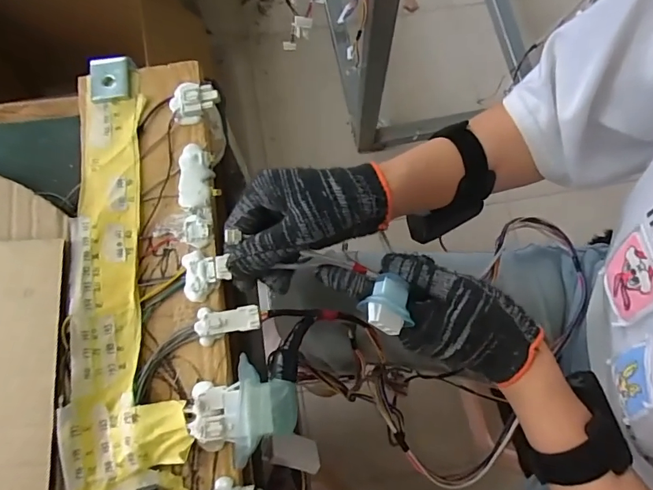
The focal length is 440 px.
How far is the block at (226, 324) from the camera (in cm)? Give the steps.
Opposite edges: (194, 330), (258, 307)
True size: about 4.7 cm
Size in the image = sqrt((258 - 194)^2 + (330 - 307)^2) = 68 px
Distance = focal length * true size / size in the image = 440 * 4.7 / 68 = 30.4 cm
